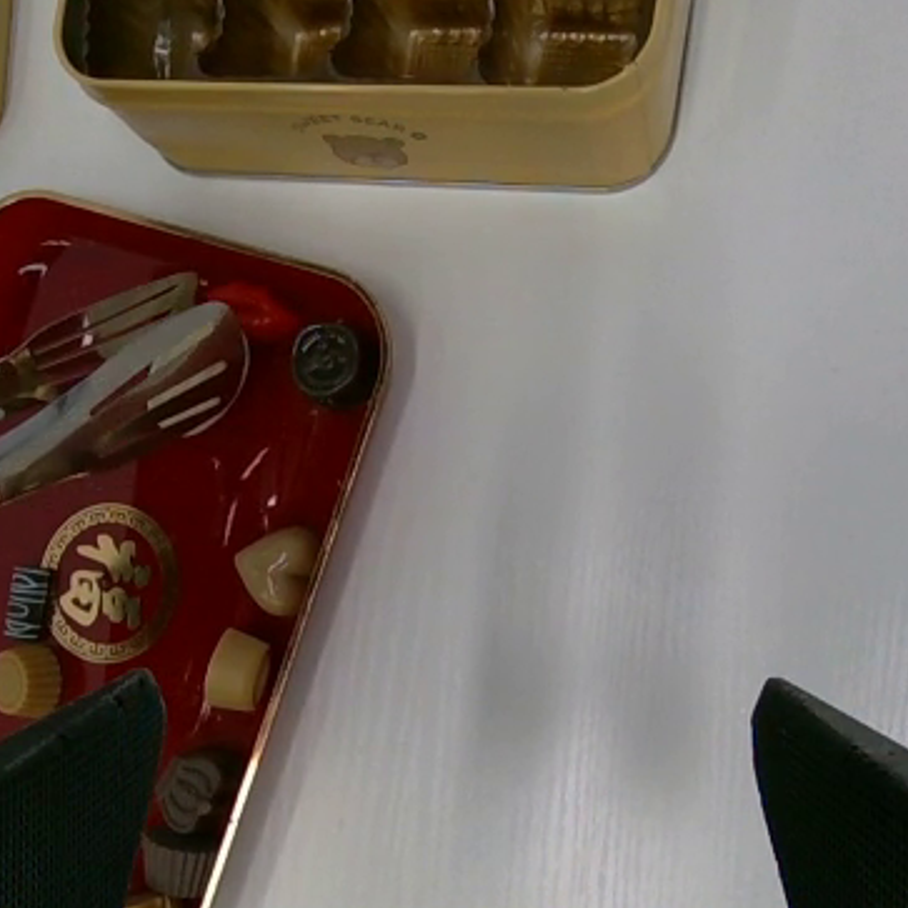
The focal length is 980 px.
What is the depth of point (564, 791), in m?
0.301
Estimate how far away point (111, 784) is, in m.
0.131
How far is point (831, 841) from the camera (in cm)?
11.8
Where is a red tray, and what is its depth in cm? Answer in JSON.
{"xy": [276, 466], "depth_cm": 32.8}
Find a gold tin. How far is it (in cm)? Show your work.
Pixel: (549, 136)
Endpoints: (81, 87), (679, 87)
Span in pixels = 679 − 81 = 598 px
True span ≈ 17.6 cm
Distance from the camera = focal length × true span / span in pixels = 980 × 17.6 / 598 = 28.8 cm
